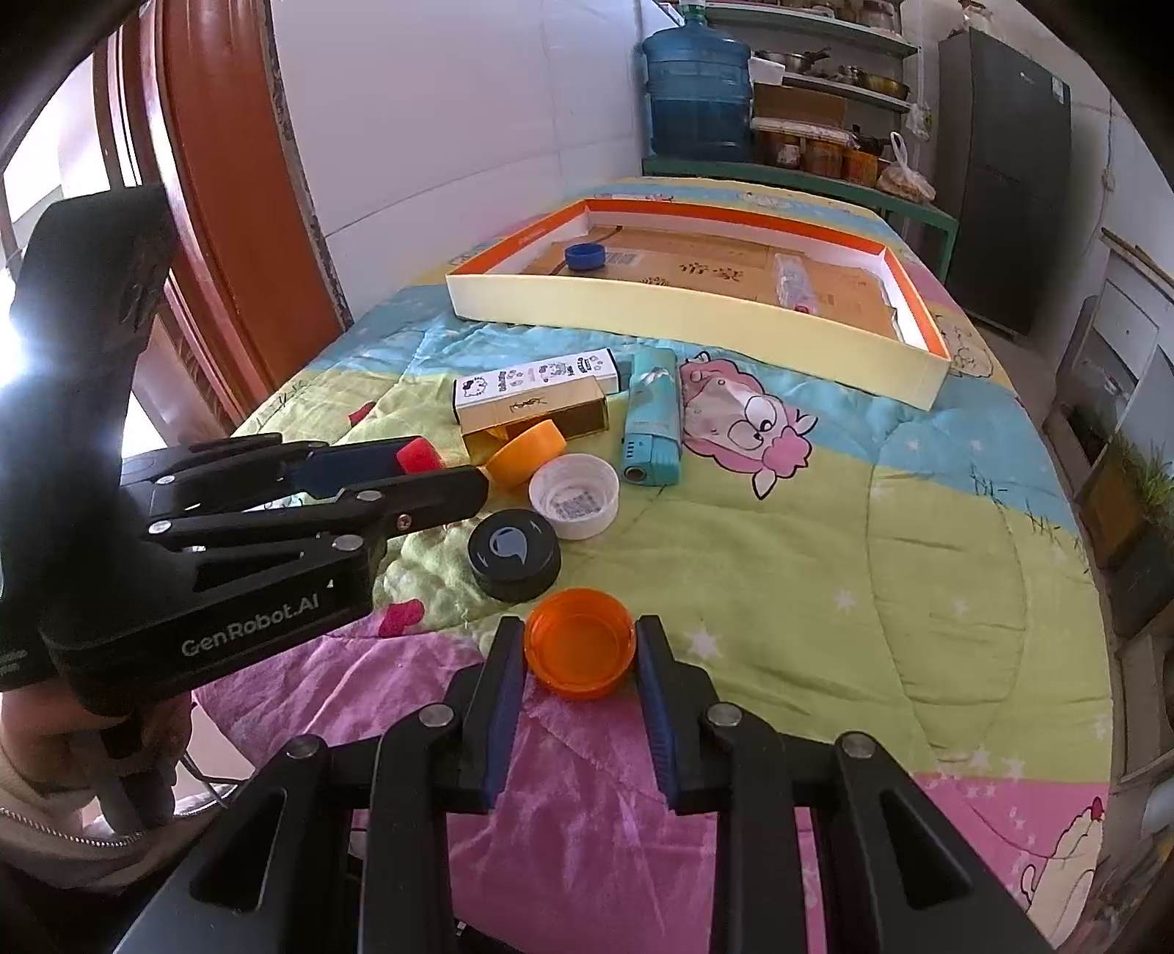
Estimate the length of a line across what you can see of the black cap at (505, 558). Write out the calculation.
Real span ≈ 2.8 cm
Edge pixels: (472, 570), (558, 541)
Apparent span = √((558 - 472)² + (570 - 541)²) = 91 px
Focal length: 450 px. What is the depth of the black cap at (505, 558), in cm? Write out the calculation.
Depth = focal length × real span / apparent span = 450 × 2.8 / 91 = 13.8 cm
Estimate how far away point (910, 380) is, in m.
0.178
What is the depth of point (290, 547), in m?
0.086
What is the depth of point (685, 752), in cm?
7.1
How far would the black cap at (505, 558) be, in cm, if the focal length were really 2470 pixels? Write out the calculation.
Depth = focal length × real span / apparent span = 2470 × 2.8 / 91 = 76.0 cm
